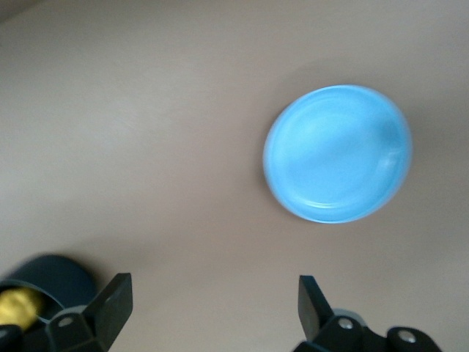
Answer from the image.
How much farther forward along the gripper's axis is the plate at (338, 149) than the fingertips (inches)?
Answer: 10.2
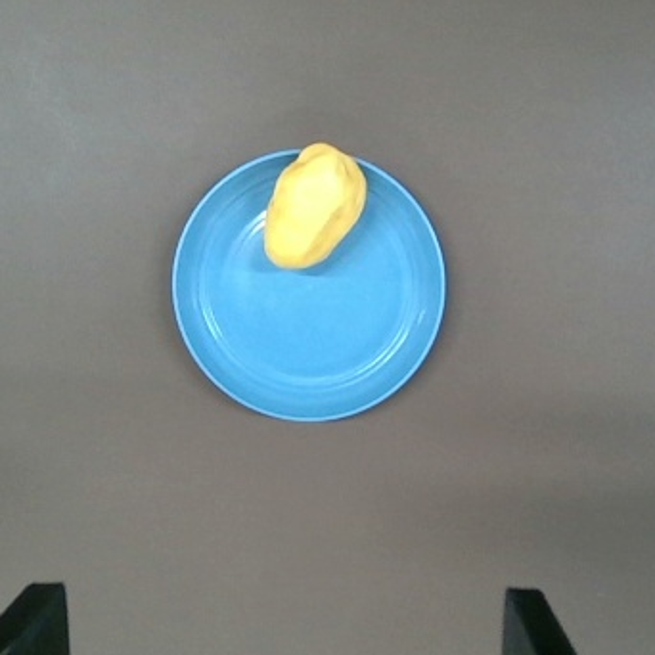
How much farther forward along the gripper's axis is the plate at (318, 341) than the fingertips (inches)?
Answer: 15.8
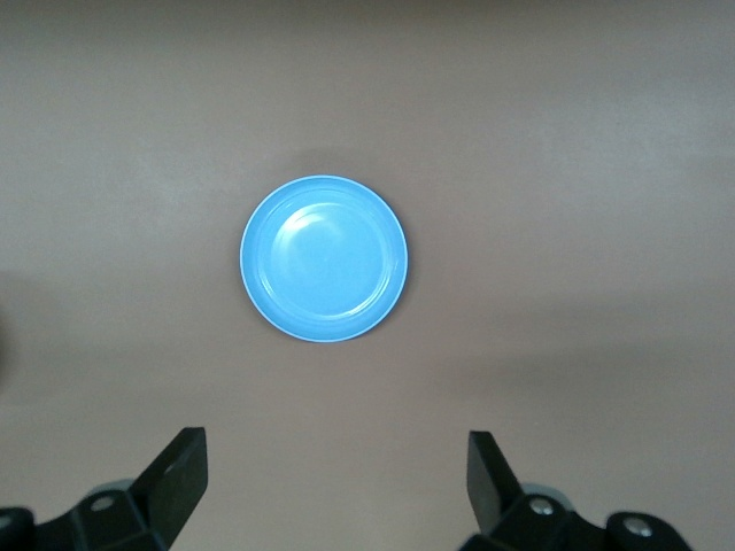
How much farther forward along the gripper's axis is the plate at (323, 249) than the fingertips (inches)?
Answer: 15.3
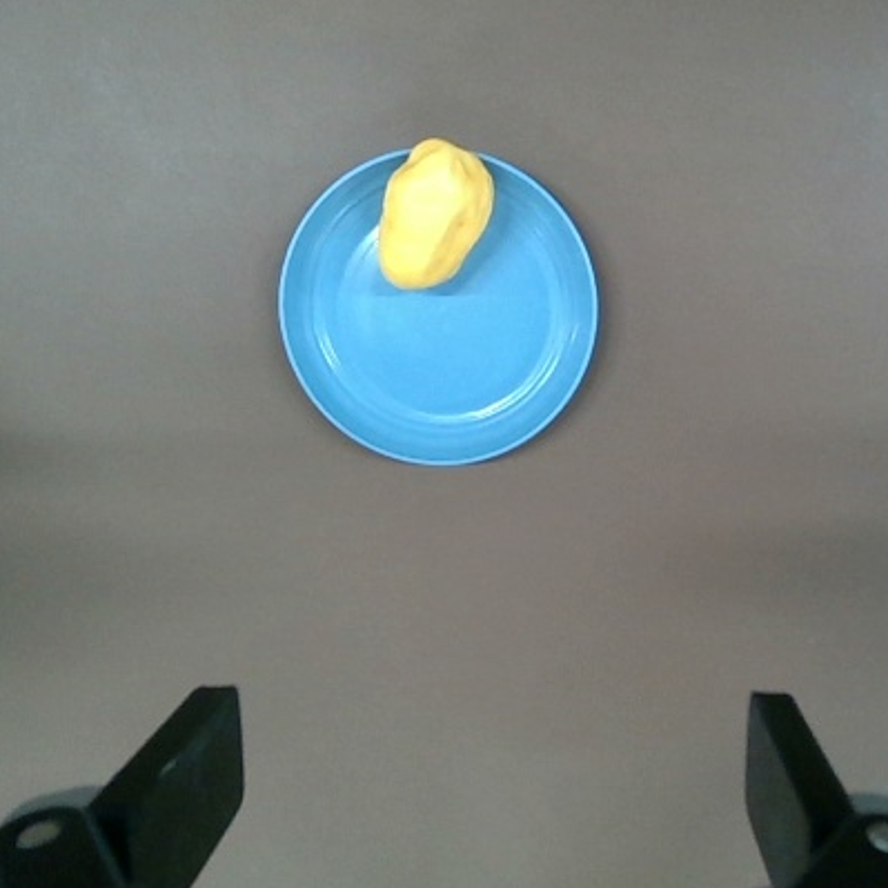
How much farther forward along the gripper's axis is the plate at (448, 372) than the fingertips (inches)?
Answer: 15.9
